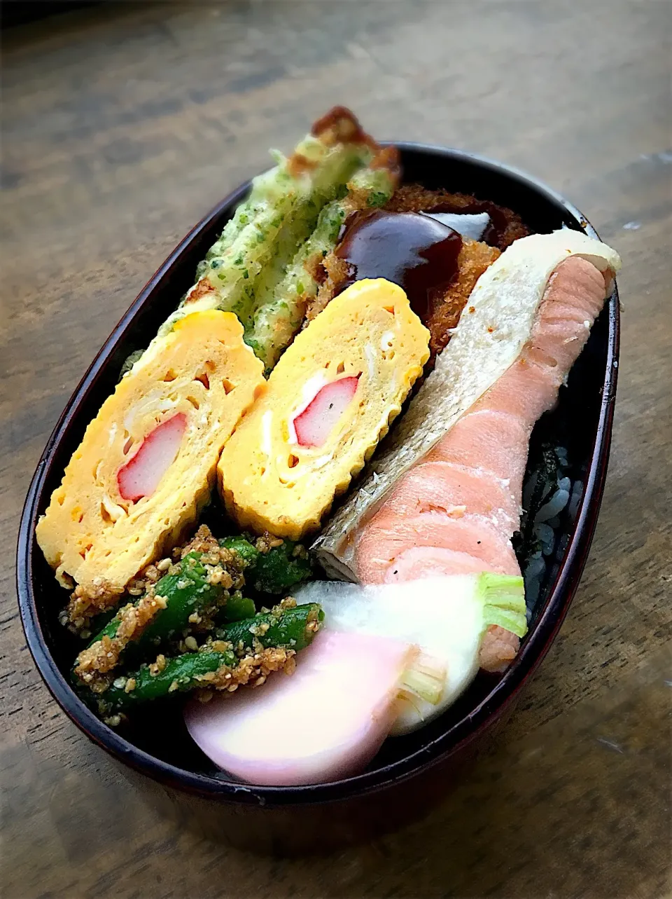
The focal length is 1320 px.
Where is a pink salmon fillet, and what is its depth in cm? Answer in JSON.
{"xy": [486, 461], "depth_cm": 31.4}
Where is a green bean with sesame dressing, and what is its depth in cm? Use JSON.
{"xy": [218, 658], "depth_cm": 27.8}
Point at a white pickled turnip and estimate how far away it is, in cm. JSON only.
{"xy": [425, 626], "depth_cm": 28.4}
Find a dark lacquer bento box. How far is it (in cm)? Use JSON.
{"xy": [411, 752], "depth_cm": 27.9}
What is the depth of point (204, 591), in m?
0.281
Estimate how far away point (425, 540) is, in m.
0.300
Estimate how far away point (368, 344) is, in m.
0.320
